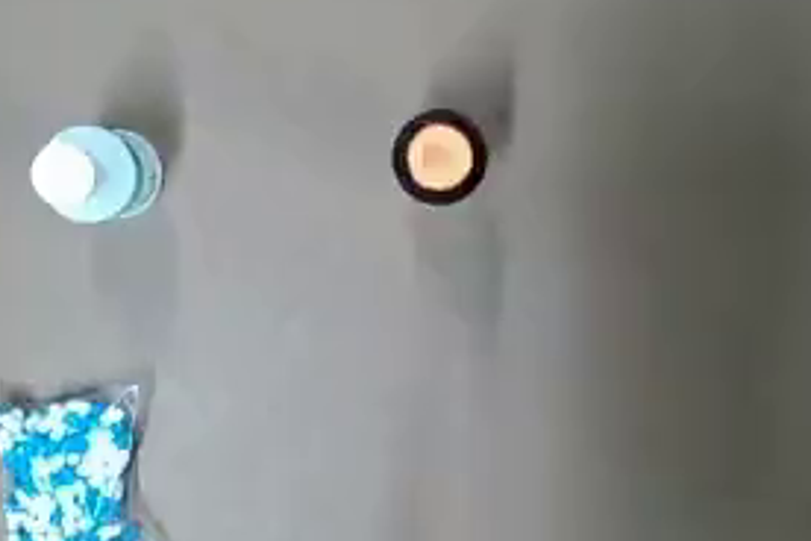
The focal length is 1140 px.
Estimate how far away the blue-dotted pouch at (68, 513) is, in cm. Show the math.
Real size ≈ 7.4 cm
Opposite edges: (4, 525), (137, 502)
Size in pixels = sqrt((137 - 4)^2 + (525 - 502)^2) = 135 px
Depth = focal length * real size / size in pixels = 1140 * 7.4 / 135 = 62.5 cm
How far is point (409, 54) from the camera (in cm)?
59.3
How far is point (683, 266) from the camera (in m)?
0.608
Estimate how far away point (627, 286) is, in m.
0.610
